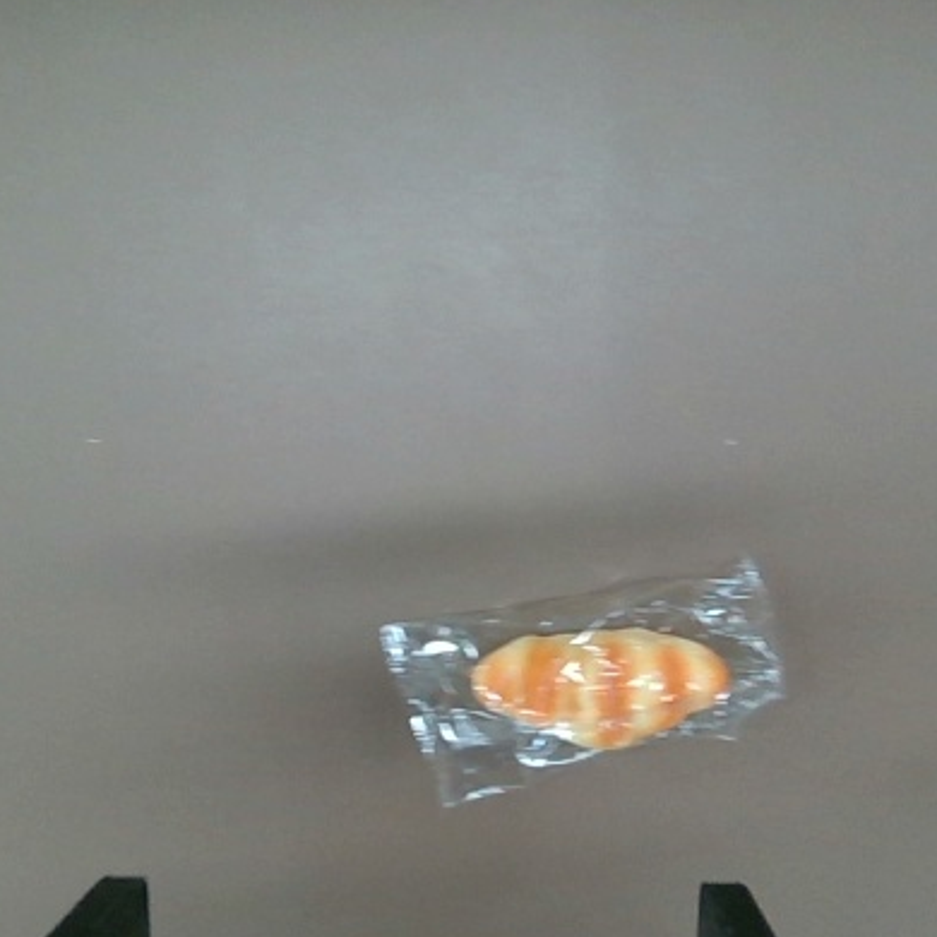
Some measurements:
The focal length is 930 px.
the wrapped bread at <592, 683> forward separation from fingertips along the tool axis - 0.30 m
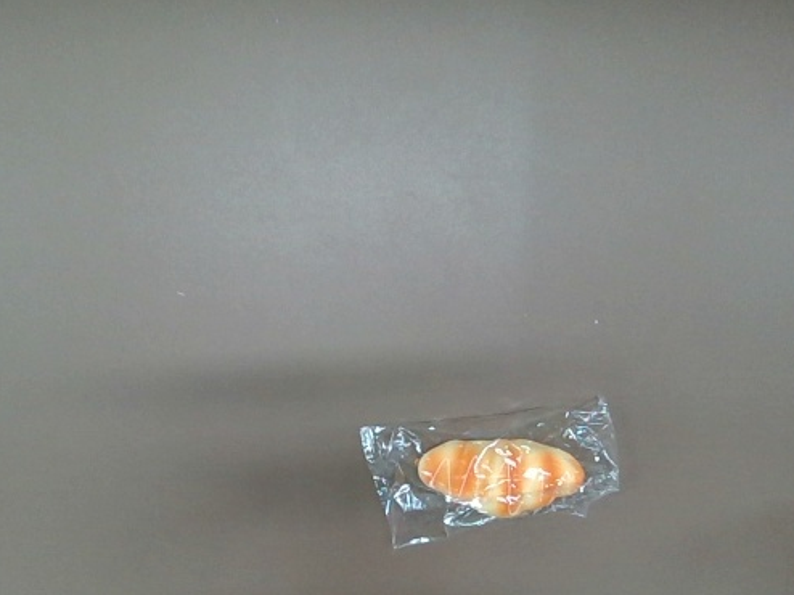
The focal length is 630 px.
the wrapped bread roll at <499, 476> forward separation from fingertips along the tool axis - 0.31 m
